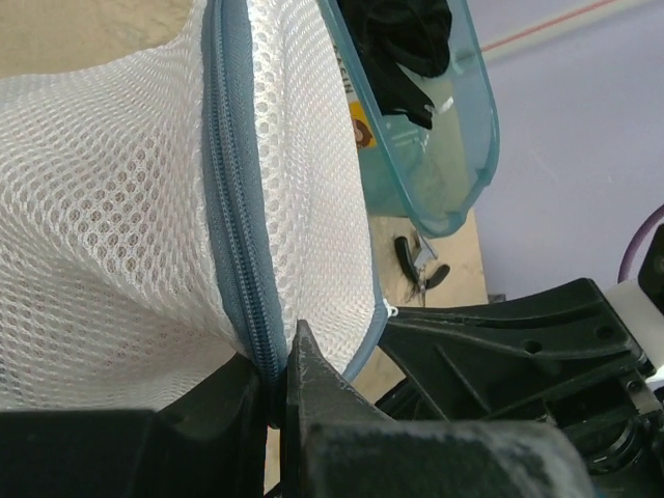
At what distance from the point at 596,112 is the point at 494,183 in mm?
155

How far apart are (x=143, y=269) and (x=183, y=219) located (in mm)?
18

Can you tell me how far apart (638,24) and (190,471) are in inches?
26.79

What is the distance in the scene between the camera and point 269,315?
106mm

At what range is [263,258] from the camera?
0.340 ft

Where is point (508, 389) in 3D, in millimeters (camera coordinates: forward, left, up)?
(235, -92, -73)

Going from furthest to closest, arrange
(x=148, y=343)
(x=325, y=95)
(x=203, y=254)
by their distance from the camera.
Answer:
(x=325, y=95), (x=148, y=343), (x=203, y=254)

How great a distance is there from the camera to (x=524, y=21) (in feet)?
1.990

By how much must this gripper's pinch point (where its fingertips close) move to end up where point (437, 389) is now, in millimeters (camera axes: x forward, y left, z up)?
(98, -73, -50)

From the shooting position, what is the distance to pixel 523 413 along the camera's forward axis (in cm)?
23.1

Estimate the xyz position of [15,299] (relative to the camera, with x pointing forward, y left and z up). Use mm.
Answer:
(125, 93, -15)

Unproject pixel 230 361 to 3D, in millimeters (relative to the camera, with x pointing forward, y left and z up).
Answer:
(106, 25, -27)

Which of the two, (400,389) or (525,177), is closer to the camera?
(400,389)

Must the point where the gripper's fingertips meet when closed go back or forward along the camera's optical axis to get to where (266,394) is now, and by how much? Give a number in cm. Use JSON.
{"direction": "back", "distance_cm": 4.8}

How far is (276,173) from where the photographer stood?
110 mm

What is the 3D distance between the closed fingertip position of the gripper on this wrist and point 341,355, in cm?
4.8

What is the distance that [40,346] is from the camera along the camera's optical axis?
131 millimetres

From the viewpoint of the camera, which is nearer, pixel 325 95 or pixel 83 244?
pixel 83 244

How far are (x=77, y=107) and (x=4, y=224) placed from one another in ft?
0.130

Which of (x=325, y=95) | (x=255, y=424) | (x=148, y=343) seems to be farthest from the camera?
(x=325, y=95)

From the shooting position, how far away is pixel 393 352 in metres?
0.239

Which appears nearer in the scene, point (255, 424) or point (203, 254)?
point (255, 424)

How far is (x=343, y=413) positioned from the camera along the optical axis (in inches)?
3.07

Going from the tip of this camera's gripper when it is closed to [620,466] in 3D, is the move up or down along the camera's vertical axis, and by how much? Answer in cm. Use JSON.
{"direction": "down", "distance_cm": 9.4}

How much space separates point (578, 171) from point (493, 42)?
215mm

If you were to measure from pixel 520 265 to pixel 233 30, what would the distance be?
0.661 metres

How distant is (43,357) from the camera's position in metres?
0.132
